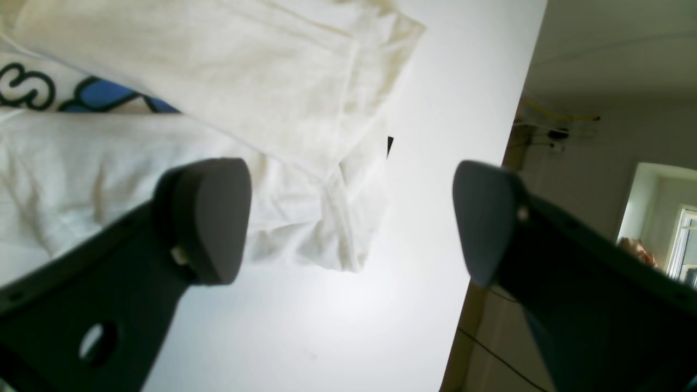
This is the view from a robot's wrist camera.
Query: Point <558, 362> and point <94, 166>: which one is nearer to the camera?
Result: point <558, 362>
Query: Point <553, 318> and point <166, 114>: which one is nearer to the camera?
Result: point <553, 318>
Query: Point <35, 220> and point <183, 25>: which one is nearer to the camera?
Result: point <35, 220>
Query: depth from camera for point <124, 72>
(Unit: centimeters) A rough figure will do.
Result: 17 centimetres
Query: How far do you reckon point <94, 166> is from point <183, 25>? (Unit: centimeters) A rough figure will do.
Result: 10 centimetres
